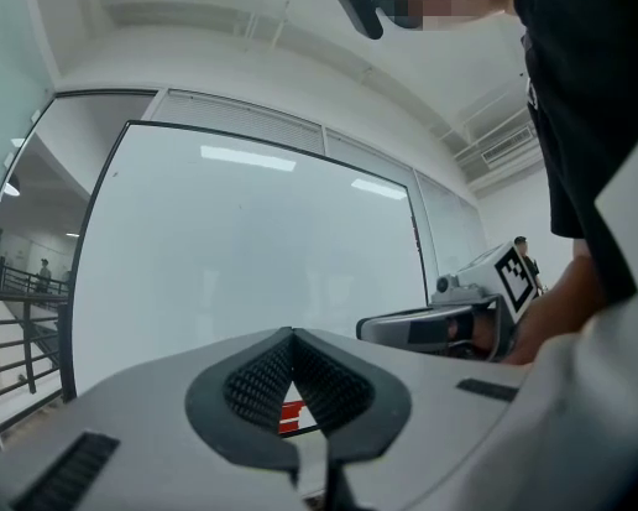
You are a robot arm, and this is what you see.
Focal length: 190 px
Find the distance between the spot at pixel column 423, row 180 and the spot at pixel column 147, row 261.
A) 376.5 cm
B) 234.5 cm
B
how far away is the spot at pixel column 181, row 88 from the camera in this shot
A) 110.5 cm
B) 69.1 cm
B
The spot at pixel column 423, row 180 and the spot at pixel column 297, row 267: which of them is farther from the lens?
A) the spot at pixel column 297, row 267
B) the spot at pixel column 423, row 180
B
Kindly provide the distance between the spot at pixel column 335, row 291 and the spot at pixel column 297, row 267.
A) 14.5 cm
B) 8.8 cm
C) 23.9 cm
A
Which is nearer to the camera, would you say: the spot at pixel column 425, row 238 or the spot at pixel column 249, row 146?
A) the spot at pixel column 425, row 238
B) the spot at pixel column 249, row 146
B
